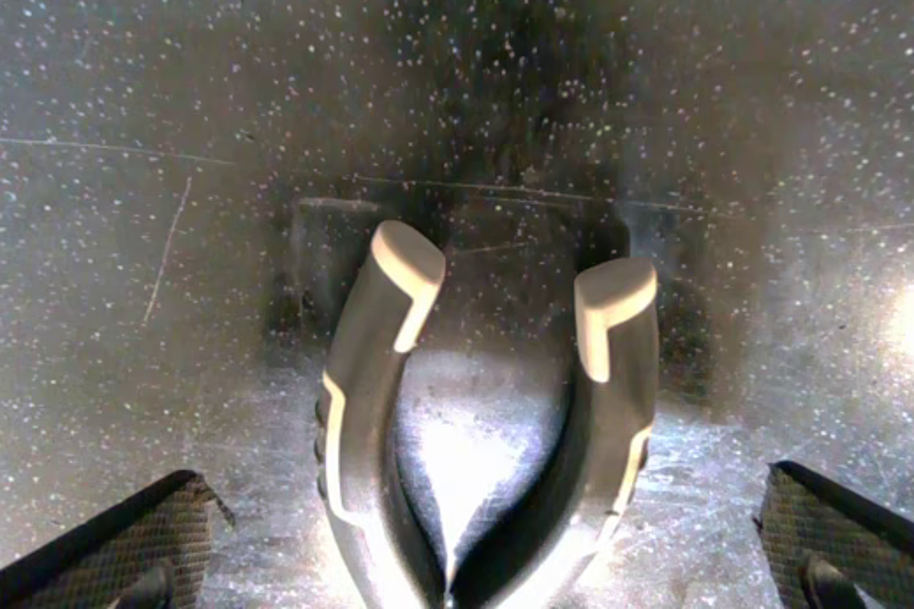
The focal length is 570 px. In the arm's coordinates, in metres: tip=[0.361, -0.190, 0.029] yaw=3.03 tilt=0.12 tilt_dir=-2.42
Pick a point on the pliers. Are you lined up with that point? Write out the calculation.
Pliers: at (536, 553)
Spot straight below the gripper: (470, 448)
Error right in the image ≈ 0.012 m
Error up in the image ≈ -0.015 m
Image right, in the arm's axes = (cos(yaw), sin(yaw)) = (cos(3.03), sin(3.03)) = (-0.994, 0.111)
Image up, in the arm's axes = (-sin(yaw), cos(yaw)) = (-0.111, -0.994)
Move = error right * image right + error up * image up = 0.012 * (-0.994, 0.111) + (-0.015) * (-0.111, -0.994) = (-0.010, 0.016) m
New position = tip + move = (0.361, -0.190) + (-0.010, 0.016) = (0.351, -0.174) m
Distance to move = sqrt((-0.010)^2 + 0.016^2) = 0.019 m
Lined up (within 0.02 m)? 0.019 < 0.02, so yes
